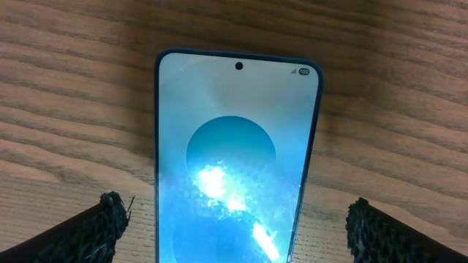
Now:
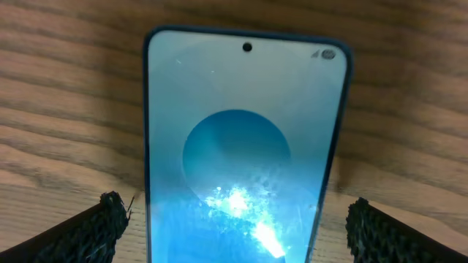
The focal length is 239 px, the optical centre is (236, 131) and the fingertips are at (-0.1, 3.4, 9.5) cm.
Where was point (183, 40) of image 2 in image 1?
[188, 60]
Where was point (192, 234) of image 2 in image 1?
[193, 221]
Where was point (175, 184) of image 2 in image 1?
[180, 178]
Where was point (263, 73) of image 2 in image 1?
[252, 86]
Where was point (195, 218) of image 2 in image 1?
[196, 206]
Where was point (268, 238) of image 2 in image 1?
[259, 224]
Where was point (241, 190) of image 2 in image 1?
[235, 183]
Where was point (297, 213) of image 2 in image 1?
[282, 202]
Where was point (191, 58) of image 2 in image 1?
[195, 74]
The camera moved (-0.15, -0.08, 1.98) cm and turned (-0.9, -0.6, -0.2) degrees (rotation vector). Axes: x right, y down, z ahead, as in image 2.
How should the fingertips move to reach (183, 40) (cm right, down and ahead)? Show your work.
Same point in image 1: (188, 60)
Lens distortion: small
With the camera's turn undone = (188, 60) rotated by (0.9, 0.6, 0.2) degrees = (191, 56)
Parallax in y = 56 - 40 = 16 px
Pixels from centre = 56 - 131 = -75 px
Depth = (focal length · move down - pixels from centre · move ahead) / parallax = (239 · (-0.08) - (-75) · 1.98) / 16 = (-19.12 - (-148.5)) / 16 = 129.38 / 16 = 8.1 cm
Right of the camera = (x - centre x) · depth / focal length = (183 - 236) · 8.1 / 239 = -1.8 cm
Down from the camera = (y - centre y) · depth / focal length = (40 - 131) · 8.1 / 239 = -3.1 cm
From the fingertips = (right, down, depth) - fingertips = (-1.8, -3.1, 8.1) - (-0.1, 3.4, 9.5) = (-1.7, -6.5, -1.4) cm
Between the fingers? no
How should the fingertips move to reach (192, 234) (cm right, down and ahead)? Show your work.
Same point in image 1: (193, 221)
Lens distortion: small
With the camera's turn undone = (193, 221) rotated by (0.9, 0.6, 0.2) degrees = (196, 216)
Parallax in y = 216 - 234 = -18 px
Pixels from centre = 216 - 131 = 85 px
Depth = (focal length · move down - pixels from centre · move ahead) / parallax = (239 · (-0.08) - 85 · 1.98) / (-18) = (-19.12 - 168.3) / (-18) = -187.42 / (-18) = 10.4 cm
Right of the camera = (x - centre x) · depth / focal length = (192 - 236) · 10.4 / 239 = -1.9 cm
Down from the camera = (y - centre y) · depth / focal length = (234 - 131) · 10.4 / 239 = 4.5 cm
From the fingertips = (right, down, depth) - fingertips = (-1.9, 4.5, 10.4) - (-0.1, 3.4, 9.5) = (-1.8, 1.1, 0.9) cm
Between the fingers? maybe
